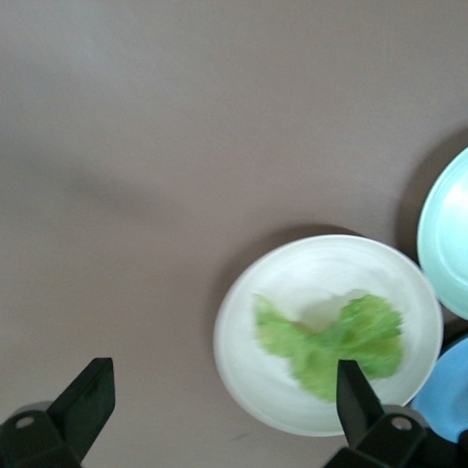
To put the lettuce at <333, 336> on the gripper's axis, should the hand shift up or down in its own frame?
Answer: down
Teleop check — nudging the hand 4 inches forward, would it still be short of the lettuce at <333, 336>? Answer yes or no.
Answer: yes
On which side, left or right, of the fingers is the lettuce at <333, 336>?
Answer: right
